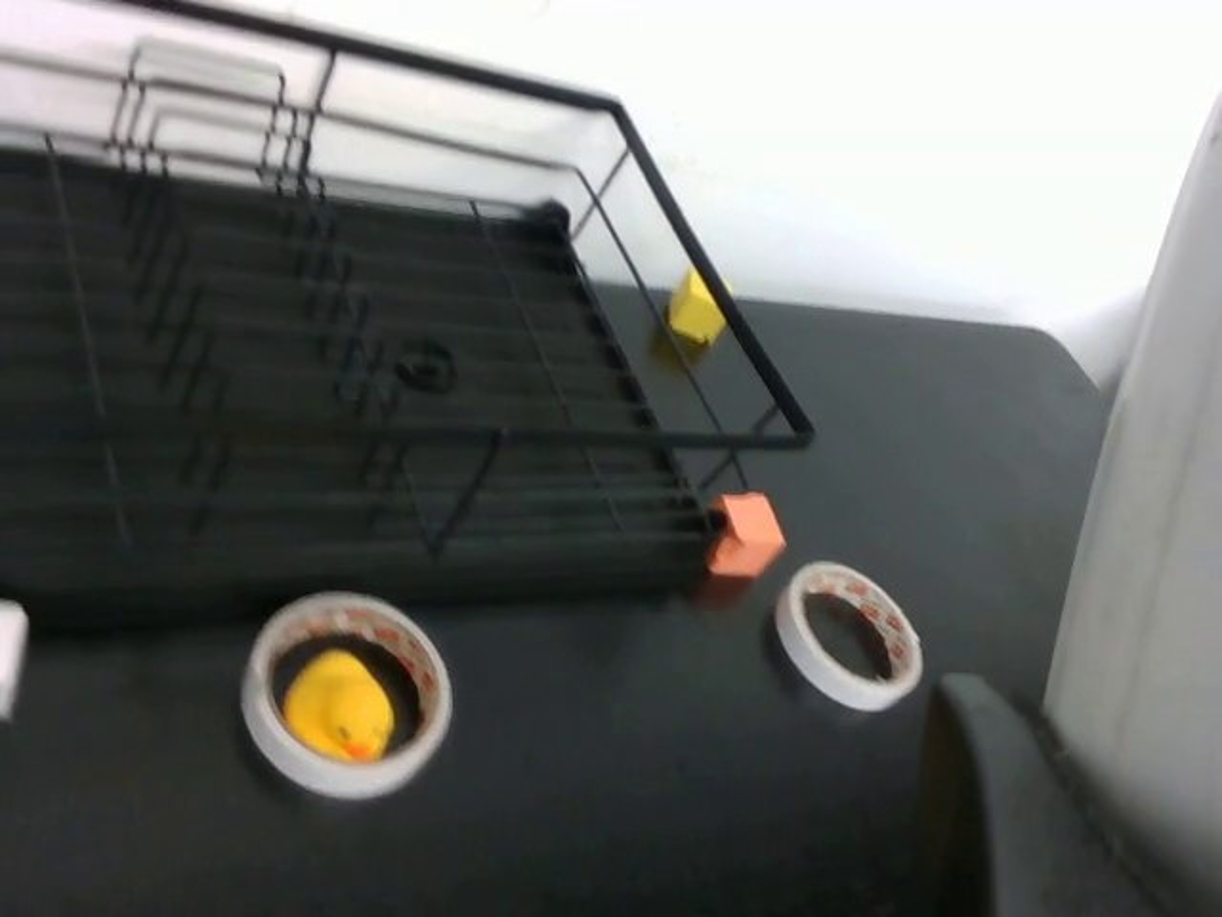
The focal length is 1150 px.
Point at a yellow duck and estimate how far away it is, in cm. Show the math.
Position in the image: (337, 707)
Opposite edges: (301, 672), (382, 753)
Size in pixels = sqrt((382 - 301)**2 + (753 - 672)**2) = 115 px
True size ~ 5.4 cm
Distance = focal length * true size / size in pixels = 1150 * 5.4 / 115 = 54.0 cm
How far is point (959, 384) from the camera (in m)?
1.05
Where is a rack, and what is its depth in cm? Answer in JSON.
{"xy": [294, 373], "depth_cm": 66.7}
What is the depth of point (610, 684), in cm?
63.4
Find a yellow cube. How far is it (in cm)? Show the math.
Position in the image: (697, 319)
Opposite edges: (678, 287), (708, 343)
Size in pixels = sqrt((708 - 678)**2 + (343 - 287)**2) = 64 px
True size ~ 4.9 cm
Distance = focal length * true size / size in pixels = 1150 * 4.9 / 64 = 88.0 cm
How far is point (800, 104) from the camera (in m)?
0.86
